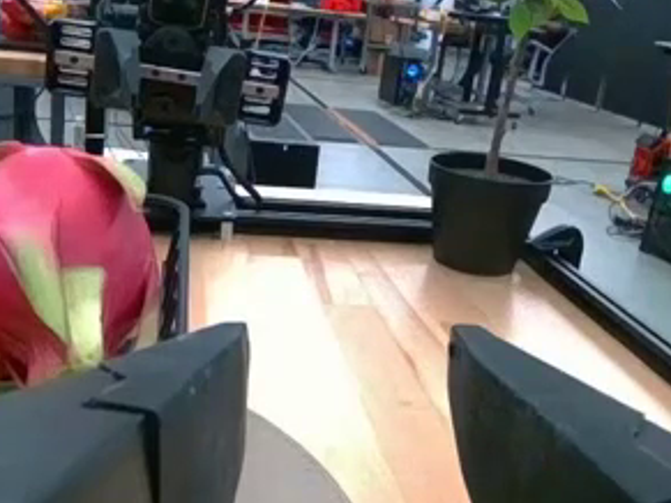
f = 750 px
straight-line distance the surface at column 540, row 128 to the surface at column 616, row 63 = 0.63m.
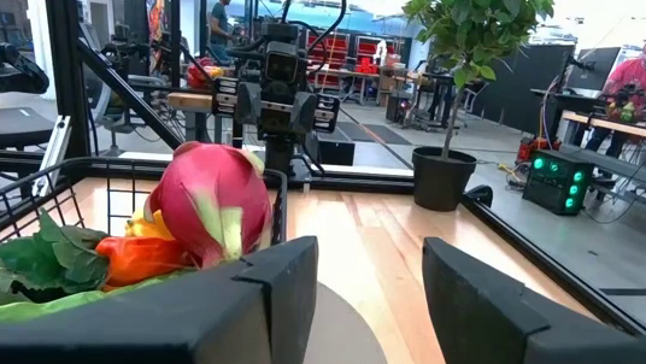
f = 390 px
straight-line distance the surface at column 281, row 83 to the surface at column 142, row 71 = 2.36m.
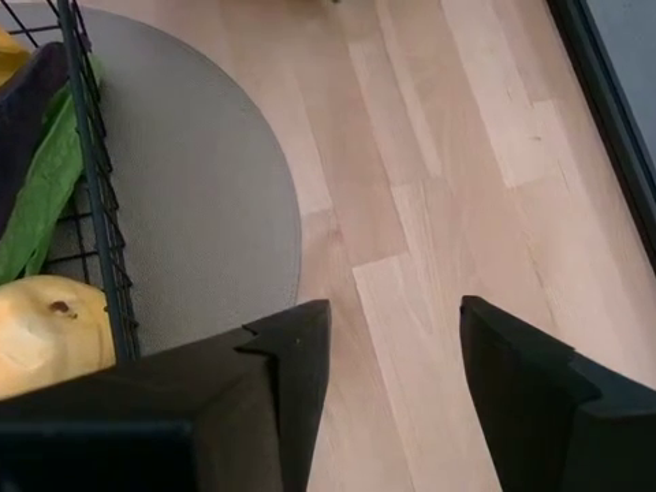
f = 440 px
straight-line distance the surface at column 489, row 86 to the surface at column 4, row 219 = 0.36m.
